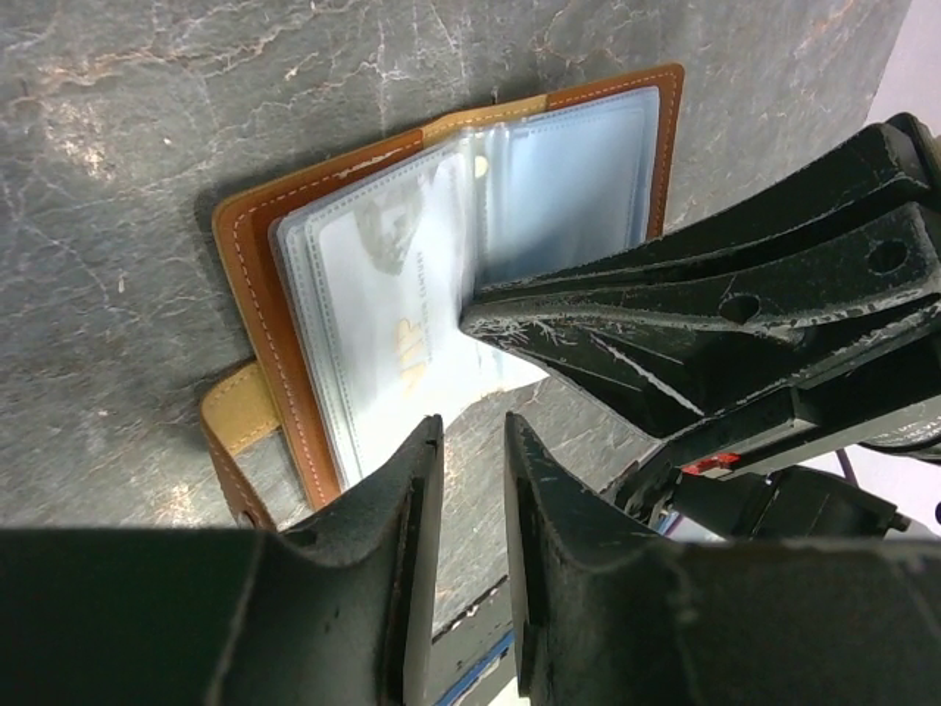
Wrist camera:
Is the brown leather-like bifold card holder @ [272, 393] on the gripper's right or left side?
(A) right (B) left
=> (B)
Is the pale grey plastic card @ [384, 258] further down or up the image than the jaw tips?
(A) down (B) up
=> (B)
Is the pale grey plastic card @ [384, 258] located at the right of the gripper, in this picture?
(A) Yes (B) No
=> (B)
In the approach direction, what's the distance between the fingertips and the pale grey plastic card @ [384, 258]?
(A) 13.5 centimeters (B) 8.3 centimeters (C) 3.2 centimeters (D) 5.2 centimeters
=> (C)
